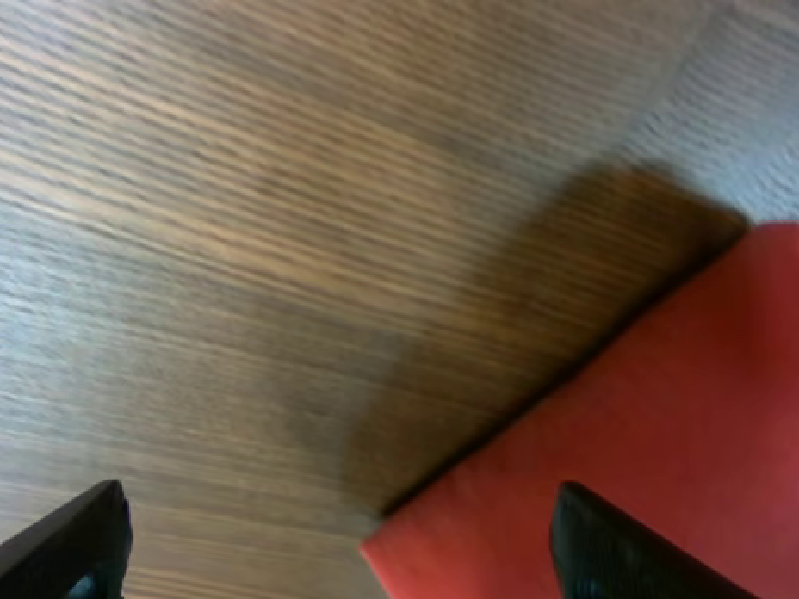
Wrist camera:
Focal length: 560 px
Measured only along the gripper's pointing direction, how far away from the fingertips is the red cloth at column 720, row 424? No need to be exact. 44 mm
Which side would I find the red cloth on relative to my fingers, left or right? Right
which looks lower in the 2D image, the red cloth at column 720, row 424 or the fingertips The fingertips
